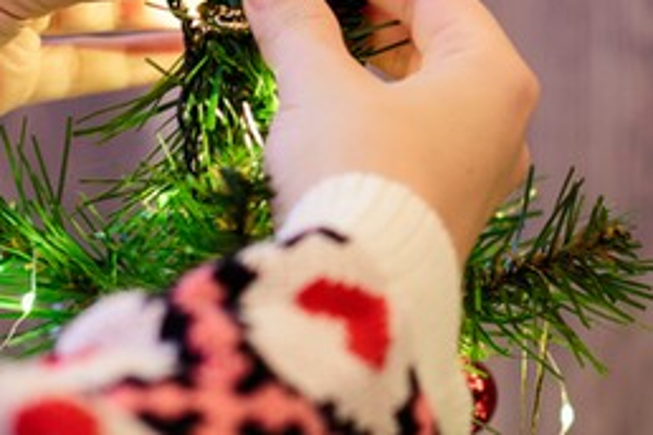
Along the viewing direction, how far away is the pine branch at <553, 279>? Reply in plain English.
It's 0.575 m away.
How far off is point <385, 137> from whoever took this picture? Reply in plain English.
Its depth is about 0.501 m.
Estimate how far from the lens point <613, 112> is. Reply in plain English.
Point <613, 112> sits about 0.846 m away.
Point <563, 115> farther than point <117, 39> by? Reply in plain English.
Around 0.148 m deeper.
